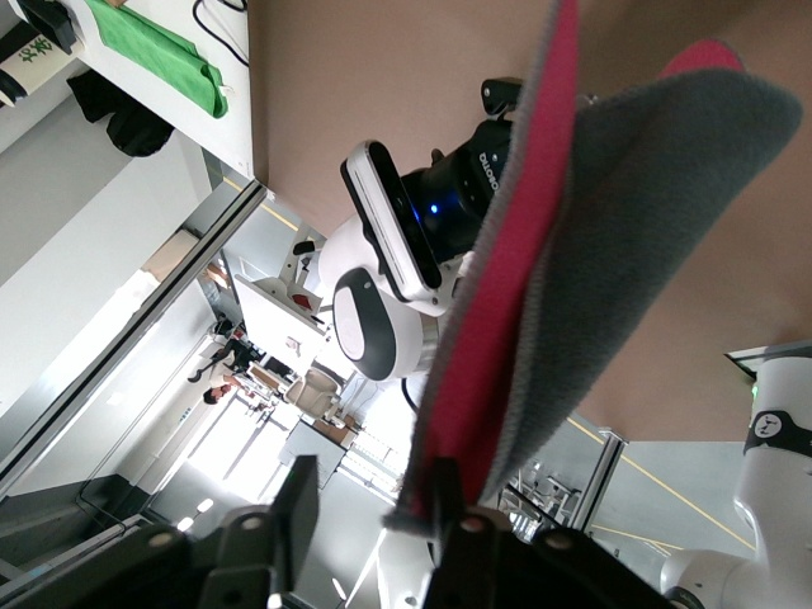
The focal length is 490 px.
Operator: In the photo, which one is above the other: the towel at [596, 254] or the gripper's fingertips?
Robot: The towel at [596, 254].
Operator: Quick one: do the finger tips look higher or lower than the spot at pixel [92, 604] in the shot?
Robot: Higher.
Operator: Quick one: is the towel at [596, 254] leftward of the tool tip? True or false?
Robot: False.
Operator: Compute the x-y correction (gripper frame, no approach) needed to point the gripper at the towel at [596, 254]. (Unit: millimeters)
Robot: Right by 75 mm and up by 77 mm.
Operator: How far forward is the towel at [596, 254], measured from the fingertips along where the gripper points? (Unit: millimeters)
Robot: 11 mm.
